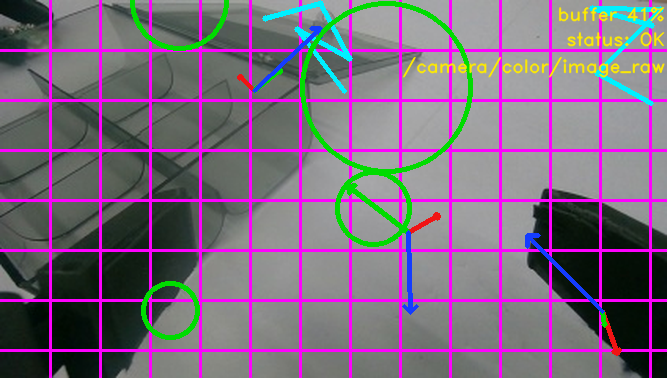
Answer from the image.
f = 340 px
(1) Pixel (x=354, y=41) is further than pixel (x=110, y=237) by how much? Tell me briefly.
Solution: From the viewpoint, pixel (x=354, y=41) is farther than pixel (x=110, y=237) by approximately 20.5 centimetres.
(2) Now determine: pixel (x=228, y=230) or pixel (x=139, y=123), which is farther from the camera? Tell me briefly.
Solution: Between pixel (x=228, y=230) and pixel (x=139, y=123), the one lying at greater depth is pixel (x=139, y=123).
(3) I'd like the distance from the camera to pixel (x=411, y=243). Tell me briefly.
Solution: Measured from the camera, pixel (x=411, y=243) is 14.5 centimetres away.
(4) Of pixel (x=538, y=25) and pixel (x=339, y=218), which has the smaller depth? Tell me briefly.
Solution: Out of pixel (x=538, y=25) and pixel (x=339, y=218), closest to the camera is pixel (x=339, y=218).
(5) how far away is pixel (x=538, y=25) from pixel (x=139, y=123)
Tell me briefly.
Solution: The estimated distance from pixel (x=538, y=25) to pixel (x=139, y=123) is 30.8 centimetres.
